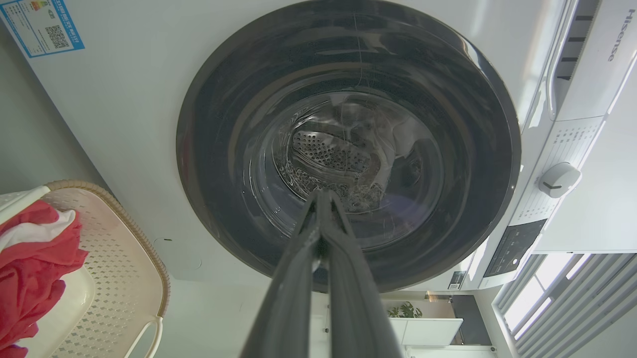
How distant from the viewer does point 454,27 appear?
262 millimetres

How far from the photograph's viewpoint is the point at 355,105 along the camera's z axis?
0.331m

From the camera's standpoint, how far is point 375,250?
46.2 centimetres

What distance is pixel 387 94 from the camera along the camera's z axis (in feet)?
0.991

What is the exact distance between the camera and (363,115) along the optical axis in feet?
1.108

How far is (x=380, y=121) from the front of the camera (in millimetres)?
343

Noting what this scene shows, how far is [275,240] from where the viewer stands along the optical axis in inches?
17.36

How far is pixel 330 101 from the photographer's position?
32.2cm

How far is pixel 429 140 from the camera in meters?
0.330
